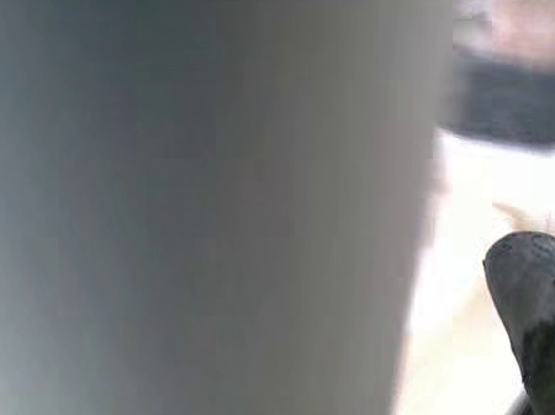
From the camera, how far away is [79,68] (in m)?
0.046

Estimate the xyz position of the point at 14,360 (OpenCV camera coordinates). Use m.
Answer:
(-0.032, 0.018, 0.061)

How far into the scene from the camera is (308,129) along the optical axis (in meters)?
0.055

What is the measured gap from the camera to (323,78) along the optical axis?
2.12 inches

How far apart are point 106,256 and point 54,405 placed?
0.076 ft

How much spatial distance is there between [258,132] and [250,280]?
0.017 metres

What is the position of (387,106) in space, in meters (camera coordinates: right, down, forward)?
(0.014, -0.012, 0.061)

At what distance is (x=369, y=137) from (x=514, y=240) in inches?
1.95

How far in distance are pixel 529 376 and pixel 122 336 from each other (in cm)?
6.1

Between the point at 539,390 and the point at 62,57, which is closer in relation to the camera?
the point at 62,57

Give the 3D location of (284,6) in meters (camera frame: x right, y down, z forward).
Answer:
(0.001, -0.020, 0.049)

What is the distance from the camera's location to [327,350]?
64 mm

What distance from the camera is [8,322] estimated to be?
5.9cm

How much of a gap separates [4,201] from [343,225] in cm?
3.7

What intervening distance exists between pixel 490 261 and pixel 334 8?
65 millimetres

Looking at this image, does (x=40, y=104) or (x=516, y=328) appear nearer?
(x=40, y=104)

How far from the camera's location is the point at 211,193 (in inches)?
2.06

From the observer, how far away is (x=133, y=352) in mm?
58

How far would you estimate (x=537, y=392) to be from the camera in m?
0.074

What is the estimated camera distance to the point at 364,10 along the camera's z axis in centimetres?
5.5

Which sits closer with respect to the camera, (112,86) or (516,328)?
(112,86)
